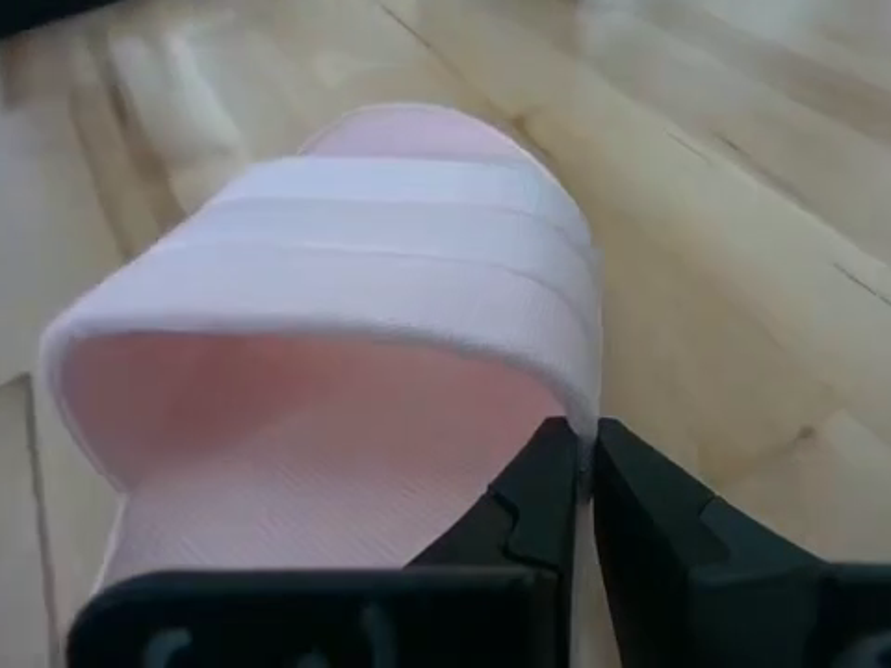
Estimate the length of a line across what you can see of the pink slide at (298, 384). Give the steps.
Actual size ≈ 12.2 cm
Opposite edges: (122, 501), (573, 204)
Apparent size = √((573 − 122)² + (501 − 204)²) = 540 px
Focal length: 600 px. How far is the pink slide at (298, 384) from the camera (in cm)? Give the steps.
Depth = focal length × actual size ÷ apparent size = 600 × 12.2 ÷ 540 = 13.6 cm
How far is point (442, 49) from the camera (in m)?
0.272
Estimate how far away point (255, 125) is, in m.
0.248
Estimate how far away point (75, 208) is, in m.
0.223
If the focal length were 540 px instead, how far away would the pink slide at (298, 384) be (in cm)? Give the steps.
Depth = focal length × actual size ÷ apparent size = 540 × 12.2 ÷ 540 = 12.2 cm
